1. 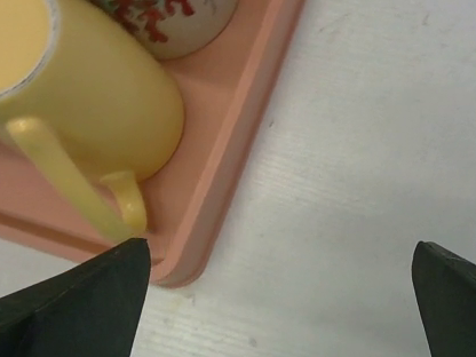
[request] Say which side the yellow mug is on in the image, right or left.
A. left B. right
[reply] A
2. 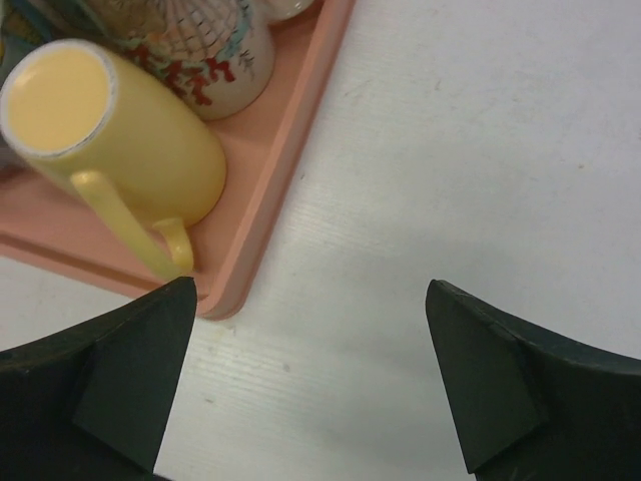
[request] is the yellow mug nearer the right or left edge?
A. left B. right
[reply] A
